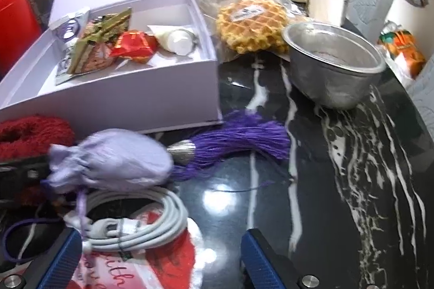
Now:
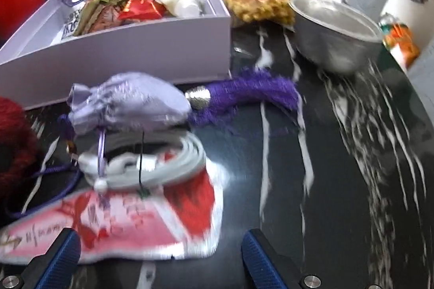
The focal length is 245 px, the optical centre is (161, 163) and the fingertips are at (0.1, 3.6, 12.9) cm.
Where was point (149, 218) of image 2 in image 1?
[130, 279]
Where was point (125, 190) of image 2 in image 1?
[108, 251]
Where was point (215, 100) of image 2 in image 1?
[199, 153]
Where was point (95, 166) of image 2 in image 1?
[79, 227]
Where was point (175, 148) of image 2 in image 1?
[158, 205]
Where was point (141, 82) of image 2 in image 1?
[120, 143]
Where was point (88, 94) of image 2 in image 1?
[68, 154]
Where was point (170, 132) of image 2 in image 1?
[151, 189]
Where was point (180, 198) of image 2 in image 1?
[161, 259]
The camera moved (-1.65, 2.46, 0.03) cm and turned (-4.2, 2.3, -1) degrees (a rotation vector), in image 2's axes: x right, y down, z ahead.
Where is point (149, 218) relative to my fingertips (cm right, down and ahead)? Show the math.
Match in image 1: (130, 279)
Lens distortion: too large to triangulate
Estimated depth ≈ 12.4 cm
Right of the camera = (x − centre x) × depth ÷ focal length = (149 − 161) × 12.4 ÷ 245 = -0.6 cm
Down from the camera = (y − centre y) × depth ÷ focal length = (218 − 163) × 12.4 ÷ 245 = 2.8 cm
Offset = (right, down, depth) − fingertips = (-0.6, 2.8, 12.4) − (0.1, 3.6, 12.9) = (-0.7, -0.8, -0.5) cm
Would closing now pinch that exact spot? yes
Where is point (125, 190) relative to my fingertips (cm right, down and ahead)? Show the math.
Match in image 1: (108, 251)
Lens distortion: too large to triangulate
Estimated depth ≈ 13.2 cm
Right of the camera = (x − centre x) × depth ÷ focal length = (125 − 161) × 13.2 ÷ 245 = -1.9 cm
Down from the camera = (y − centre y) × depth ÷ focal length = (190 − 163) × 13.2 ÷ 245 = 1.5 cm
Offset = (right, down, depth) − fingertips = (-1.9, 1.5, 13.2) − (0.1, 3.6, 12.9) = (-2.0, -2.1, 0.3) cm
Would closing now pinch that exact spot? no
